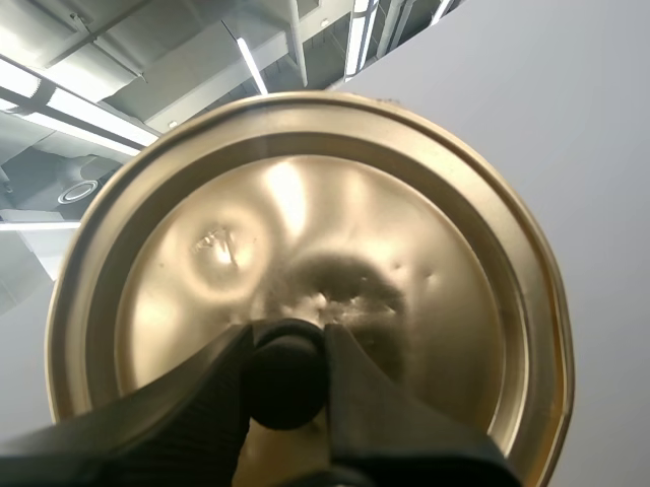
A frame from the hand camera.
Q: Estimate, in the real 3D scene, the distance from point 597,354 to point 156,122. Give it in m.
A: They're about 3.51 m apart.
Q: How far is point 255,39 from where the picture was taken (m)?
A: Maybe 2.92 m.
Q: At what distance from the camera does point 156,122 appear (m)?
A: I'd estimate 3.25 m.
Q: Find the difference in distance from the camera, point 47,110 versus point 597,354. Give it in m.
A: 1.39 m, approximately.
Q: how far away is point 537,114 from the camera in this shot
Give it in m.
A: Roughly 0.41 m.
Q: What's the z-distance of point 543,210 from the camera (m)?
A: Its depth is about 0.40 m.
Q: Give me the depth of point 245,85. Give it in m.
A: The depth is 3.53 m.
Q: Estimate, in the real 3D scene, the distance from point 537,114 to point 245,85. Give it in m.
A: That's roughly 3.51 m.
